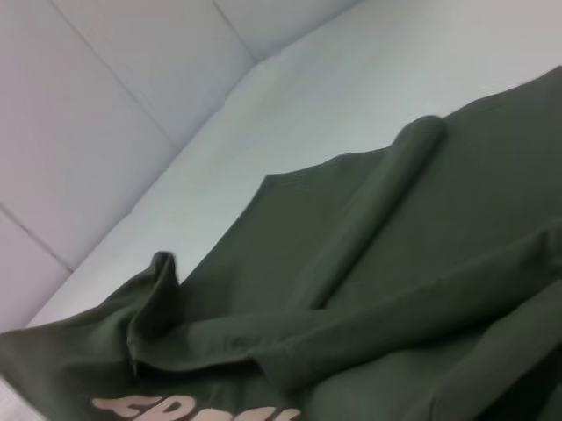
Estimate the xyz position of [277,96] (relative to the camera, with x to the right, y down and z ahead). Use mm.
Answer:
(-16, -237, 1075)

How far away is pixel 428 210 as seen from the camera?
436 millimetres

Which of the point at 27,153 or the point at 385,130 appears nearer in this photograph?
the point at 385,130

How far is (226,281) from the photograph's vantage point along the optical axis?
56.2 cm

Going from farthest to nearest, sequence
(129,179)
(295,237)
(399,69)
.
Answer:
(129,179), (399,69), (295,237)

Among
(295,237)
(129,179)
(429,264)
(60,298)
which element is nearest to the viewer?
(429,264)

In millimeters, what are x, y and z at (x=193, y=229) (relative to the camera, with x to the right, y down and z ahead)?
(-137, 24, 792)

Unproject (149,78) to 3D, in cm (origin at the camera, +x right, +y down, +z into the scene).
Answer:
(-31.9, -31.7, 125.6)

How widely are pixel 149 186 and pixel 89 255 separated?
8.40 inches

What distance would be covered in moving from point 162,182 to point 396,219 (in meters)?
0.80

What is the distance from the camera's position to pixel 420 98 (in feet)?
2.01

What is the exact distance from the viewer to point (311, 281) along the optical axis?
0.45 meters

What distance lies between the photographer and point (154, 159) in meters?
1.25

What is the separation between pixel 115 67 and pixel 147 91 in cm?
8.9

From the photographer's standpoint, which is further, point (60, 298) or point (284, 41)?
point (284, 41)

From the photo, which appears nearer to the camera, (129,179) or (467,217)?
(467,217)

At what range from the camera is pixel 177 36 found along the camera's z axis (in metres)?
1.32

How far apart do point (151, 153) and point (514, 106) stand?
3.030ft

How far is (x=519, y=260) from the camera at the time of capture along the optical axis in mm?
318

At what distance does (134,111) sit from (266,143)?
0.48 meters

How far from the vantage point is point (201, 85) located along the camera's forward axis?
1.36 m

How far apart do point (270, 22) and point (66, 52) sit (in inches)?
19.77

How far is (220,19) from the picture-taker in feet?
4.61
